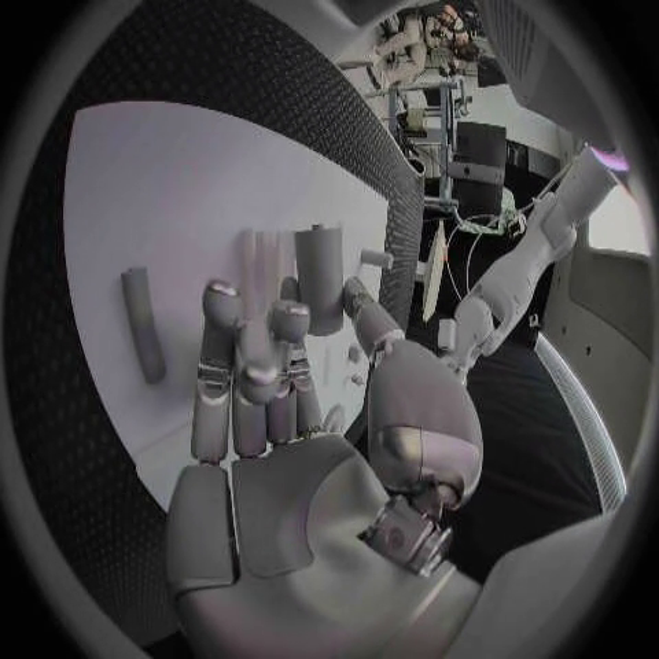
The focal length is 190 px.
Estimate the camera's range to point (315, 220). Measure in m. No need to be exact. Return JSON.
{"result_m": 0.17}
Which one's further back, point (256, 173) or point (405, 172)? Return JSON.
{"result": "point (405, 172)"}
In terms of depth, which comes first from the camera: point (177, 471) or point (486, 337)? Return JSON.
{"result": "point (177, 471)"}
What distance is point (210, 201) from the camera at? Measure in m. No need to be exact. Return JSON.
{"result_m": 0.09}
Need depth of point (198, 317) from the camera. Measure in m. No need to be exact. Return JSON.
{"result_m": 0.10}
Work out how far point (405, 172) is from point (315, 220). Measure in m. No need to be exact. Return JSON.
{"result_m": 0.34}
